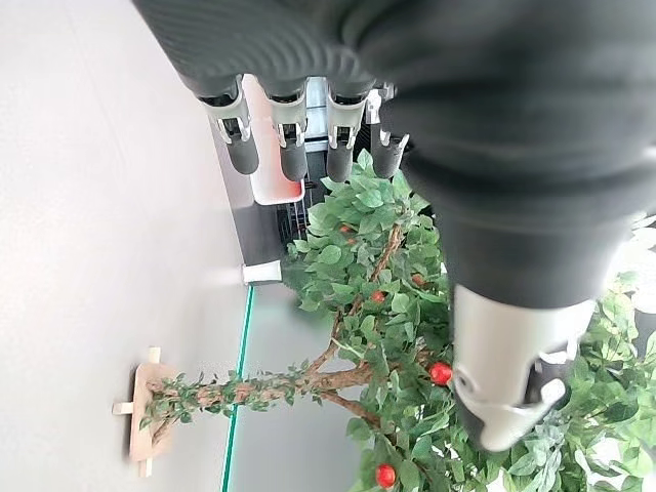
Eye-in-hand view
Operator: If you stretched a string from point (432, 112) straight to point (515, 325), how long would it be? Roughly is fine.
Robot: 5cm
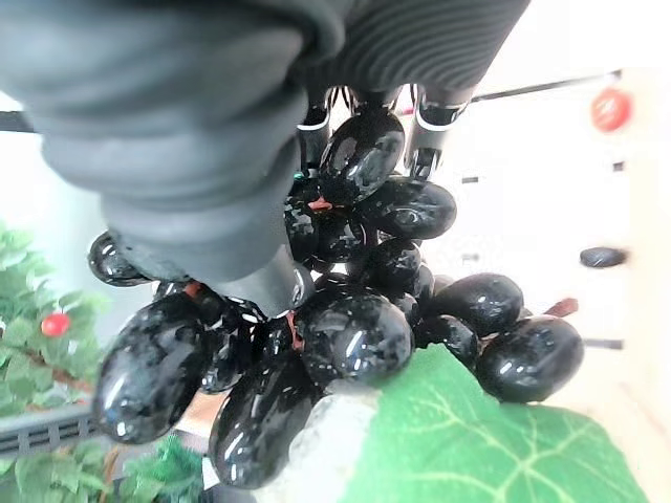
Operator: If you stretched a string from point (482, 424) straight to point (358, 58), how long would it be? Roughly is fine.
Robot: 8cm
